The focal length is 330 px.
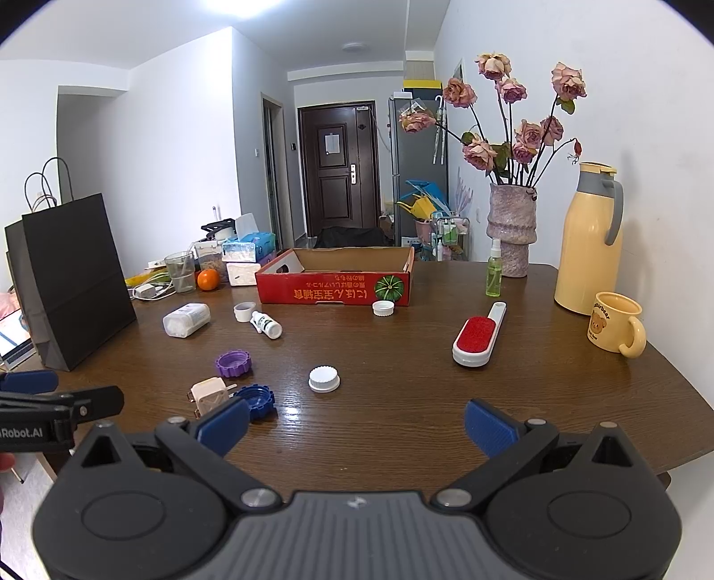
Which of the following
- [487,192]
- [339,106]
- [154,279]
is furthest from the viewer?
[339,106]

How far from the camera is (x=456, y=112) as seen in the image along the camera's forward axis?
225.7 centimetres

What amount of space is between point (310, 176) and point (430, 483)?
5063 mm

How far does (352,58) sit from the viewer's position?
11.227ft

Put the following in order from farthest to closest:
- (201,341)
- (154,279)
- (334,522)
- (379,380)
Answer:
(154,279), (201,341), (379,380), (334,522)

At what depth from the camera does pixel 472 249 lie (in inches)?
86.75

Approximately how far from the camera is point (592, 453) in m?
0.063

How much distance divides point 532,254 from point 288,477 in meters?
1.266

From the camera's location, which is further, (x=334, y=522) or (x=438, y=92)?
(x=438, y=92)

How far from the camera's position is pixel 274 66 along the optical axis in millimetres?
3255

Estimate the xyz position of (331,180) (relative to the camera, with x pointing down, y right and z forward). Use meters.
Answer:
(-2.135, -0.408, 4.698)

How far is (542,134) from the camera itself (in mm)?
553

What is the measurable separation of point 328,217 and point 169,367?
15.653 feet

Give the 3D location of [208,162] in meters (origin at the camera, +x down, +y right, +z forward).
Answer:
(-1.505, -1.410, 2.644)

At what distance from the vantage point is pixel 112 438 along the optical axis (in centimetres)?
6.5

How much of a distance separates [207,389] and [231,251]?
524 mm

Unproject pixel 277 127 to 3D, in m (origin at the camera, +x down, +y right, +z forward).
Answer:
(-2.589, -1.078, 3.788)

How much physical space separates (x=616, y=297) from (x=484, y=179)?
160.4 cm

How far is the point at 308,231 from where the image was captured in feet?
16.584

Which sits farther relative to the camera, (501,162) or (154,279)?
(154,279)

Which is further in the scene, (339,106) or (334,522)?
(339,106)

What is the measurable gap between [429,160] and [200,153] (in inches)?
87.67

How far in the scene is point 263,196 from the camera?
3434mm
